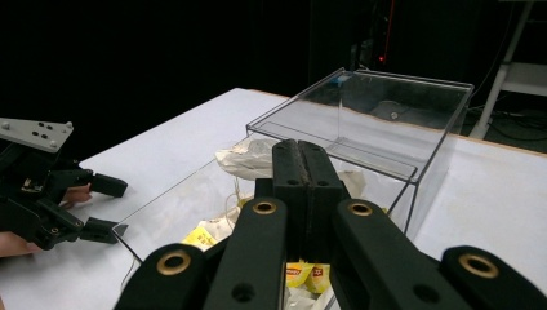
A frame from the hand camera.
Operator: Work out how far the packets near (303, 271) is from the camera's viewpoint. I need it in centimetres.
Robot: Estimated at 19.1 centimetres.
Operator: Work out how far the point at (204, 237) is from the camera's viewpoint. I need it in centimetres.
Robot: Estimated at 22.2 centimetres.
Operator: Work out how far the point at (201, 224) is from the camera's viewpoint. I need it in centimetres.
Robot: Estimated at 23.2 centimetres.
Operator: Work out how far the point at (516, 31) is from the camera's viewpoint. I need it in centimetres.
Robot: Estimated at 131.7 centimetres.
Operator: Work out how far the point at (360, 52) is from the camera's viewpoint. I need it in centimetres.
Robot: Estimated at 180.4 centimetres.
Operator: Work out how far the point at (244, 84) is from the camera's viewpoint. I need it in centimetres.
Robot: Estimated at 147.6 centimetres.
